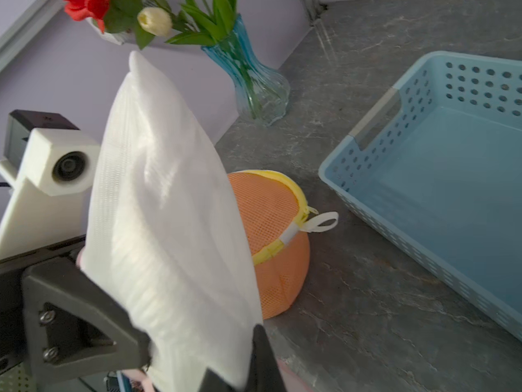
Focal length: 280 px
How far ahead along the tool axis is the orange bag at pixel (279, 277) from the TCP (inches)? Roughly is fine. About 7 inches.
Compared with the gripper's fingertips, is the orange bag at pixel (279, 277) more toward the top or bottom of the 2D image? Top.
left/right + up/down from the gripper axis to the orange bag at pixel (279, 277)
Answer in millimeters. Right by 46 millimeters, then down by 149 millimeters.
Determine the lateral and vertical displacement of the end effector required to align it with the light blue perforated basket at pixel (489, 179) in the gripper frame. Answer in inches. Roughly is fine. Right by 11 inches, then down by 2 inches.
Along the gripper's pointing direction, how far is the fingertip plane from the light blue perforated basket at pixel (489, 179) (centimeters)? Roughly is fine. About 22 centimeters.
